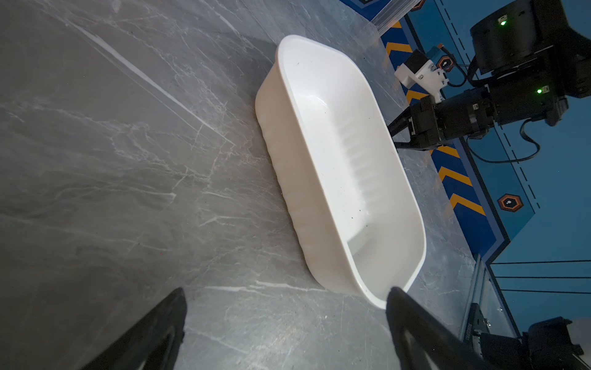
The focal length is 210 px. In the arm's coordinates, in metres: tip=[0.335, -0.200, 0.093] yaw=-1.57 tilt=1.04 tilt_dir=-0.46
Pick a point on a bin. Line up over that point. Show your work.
Bin: at (287, 179)
Where the gripper would land: (221, 294)
Offset right in the image ~ 0.043 m
Offset up in the image ~ 0.090 m
Image right, in the arm's axes = (cos(yaw), sin(yaw)) = (cos(-1.57), sin(-1.57)) = (0.001, -1.000)
Image up, in the arm's axes = (-sin(yaw), cos(yaw)) = (1.000, 0.001)
Move = offset right * image right + offset up * image up = 0.043 * (0.001, -1.000) + 0.090 * (1.000, 0.001) = (0.090, -0.043) m
Target = tip + move = (0.335, -0.200) + (0.090, -0.043) = (0.425, -0.243) m
Length of the move = sqrt(0.090**2 + (-0.043)**2) = 0.100 m
Already lined up (within 0.02 m)? 0.100 >= 0.02, so no
